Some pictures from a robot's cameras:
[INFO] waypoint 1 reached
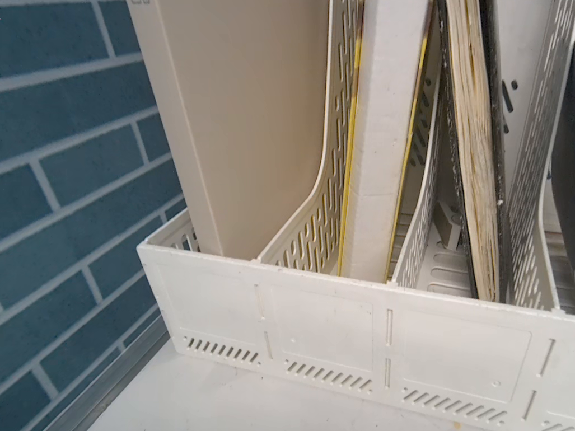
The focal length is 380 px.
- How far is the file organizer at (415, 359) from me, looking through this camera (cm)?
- I'd estimate 20.1 cm.
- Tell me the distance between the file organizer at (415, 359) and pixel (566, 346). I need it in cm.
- About 7.8 cm apart.
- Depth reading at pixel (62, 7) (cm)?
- It's about 30.6 cm away.
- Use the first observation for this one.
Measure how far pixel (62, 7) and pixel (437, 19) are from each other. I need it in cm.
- They're about 25.2 cm apart.
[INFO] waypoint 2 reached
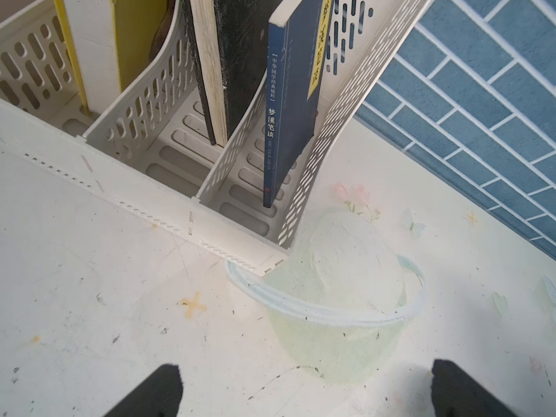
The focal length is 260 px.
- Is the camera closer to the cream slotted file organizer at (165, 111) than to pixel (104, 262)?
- No
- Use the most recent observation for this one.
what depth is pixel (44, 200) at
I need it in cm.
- It's 25.4 cm away.
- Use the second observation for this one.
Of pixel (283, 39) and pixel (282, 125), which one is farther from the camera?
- It would be pixel (282, 125).
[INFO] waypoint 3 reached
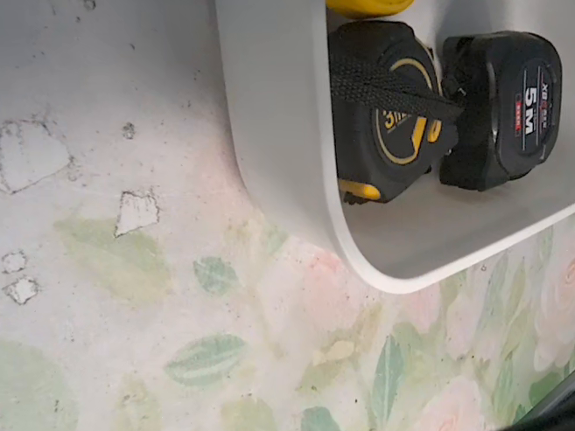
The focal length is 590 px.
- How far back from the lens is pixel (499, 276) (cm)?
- 39.0 cm.
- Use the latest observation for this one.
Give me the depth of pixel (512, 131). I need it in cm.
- Looks like 28.8 cm.
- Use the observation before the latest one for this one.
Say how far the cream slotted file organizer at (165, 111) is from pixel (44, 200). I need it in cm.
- Straight line: 12.9 cm.
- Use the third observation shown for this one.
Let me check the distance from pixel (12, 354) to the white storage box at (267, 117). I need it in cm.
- Around 10.4 cm.
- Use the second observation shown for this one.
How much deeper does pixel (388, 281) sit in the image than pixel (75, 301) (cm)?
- 10.1 cm behind.
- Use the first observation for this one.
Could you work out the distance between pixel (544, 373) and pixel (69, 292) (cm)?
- Straight line: 33.6 cm.
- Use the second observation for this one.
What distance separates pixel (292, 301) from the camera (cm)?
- The camera is 28.8 cm from pixel (292, 301).
